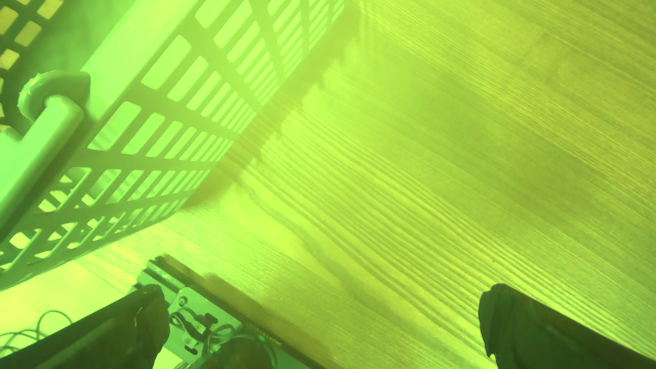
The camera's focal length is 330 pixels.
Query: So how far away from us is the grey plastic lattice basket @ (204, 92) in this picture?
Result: 19.1 cm
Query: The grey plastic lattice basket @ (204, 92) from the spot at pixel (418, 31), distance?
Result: 28.3 cm
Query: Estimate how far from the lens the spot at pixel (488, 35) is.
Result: 37.6 cm
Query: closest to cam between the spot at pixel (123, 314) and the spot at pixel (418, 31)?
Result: the spot at pixel (123, 314)
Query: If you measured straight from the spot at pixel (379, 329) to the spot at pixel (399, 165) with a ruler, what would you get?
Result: 18.5 cm
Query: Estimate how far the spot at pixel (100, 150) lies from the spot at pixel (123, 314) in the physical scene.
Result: 10.0 cm
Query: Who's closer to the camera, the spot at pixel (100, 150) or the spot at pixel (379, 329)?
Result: the spot at pixel (100, 150)
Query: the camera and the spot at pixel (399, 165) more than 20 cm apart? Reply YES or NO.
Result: YES
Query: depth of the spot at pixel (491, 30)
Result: 37.6 cm
